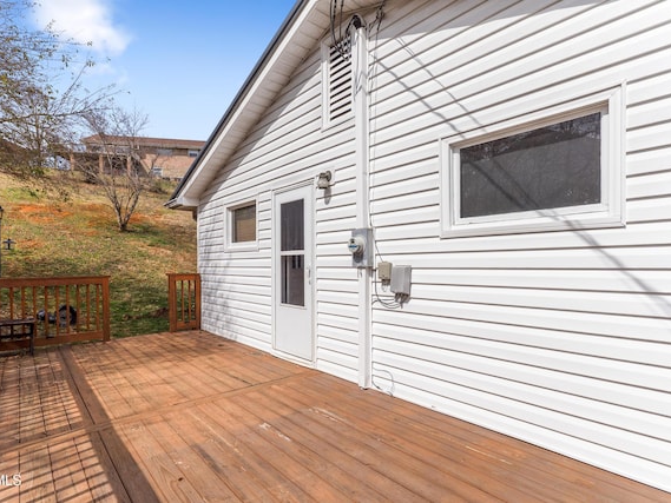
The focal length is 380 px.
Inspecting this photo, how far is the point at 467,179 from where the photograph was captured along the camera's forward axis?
2.77 metres

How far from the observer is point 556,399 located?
88.9 inches

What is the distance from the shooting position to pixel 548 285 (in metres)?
2.30

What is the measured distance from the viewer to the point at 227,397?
10.7ft

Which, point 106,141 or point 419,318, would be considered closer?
point 419,318

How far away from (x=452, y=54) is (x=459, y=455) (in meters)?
2.78

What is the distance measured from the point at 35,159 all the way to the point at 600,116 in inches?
304

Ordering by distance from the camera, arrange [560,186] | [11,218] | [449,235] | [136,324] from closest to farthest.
[560,186], [449,235], [136,324], [11,218]

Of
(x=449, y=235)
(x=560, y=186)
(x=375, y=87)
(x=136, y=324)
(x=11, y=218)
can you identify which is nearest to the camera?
(x=560, y=186)

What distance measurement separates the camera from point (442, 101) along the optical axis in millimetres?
2887

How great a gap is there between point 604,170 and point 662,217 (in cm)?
38

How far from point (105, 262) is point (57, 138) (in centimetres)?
672

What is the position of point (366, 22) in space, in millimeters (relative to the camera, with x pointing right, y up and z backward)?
(287, 2154, -3529)

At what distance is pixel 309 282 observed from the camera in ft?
13.9

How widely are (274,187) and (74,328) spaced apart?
202 inches

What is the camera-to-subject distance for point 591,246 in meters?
2.13

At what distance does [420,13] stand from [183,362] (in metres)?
4.39

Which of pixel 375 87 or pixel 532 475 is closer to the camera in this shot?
pixel 532 475

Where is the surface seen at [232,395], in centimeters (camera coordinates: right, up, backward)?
(-91, -128, -333)

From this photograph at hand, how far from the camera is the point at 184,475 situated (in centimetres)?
207

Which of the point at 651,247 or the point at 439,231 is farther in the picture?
the point at 439,231

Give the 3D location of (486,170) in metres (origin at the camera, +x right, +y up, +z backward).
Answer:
(1.07, 0.58, -2.67)

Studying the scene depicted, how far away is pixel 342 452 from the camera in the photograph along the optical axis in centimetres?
230
